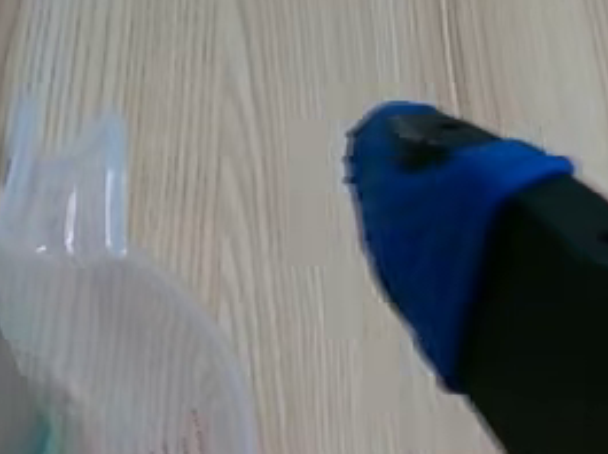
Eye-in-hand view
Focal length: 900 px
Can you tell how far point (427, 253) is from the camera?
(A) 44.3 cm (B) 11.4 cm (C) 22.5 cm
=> B
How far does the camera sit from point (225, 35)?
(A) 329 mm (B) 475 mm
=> A
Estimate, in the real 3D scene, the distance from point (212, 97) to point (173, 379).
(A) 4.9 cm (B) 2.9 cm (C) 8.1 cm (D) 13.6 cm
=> D
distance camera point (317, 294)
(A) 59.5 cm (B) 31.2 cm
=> B
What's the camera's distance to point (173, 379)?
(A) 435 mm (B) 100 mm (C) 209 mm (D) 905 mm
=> C
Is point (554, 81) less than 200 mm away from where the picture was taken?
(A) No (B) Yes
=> A
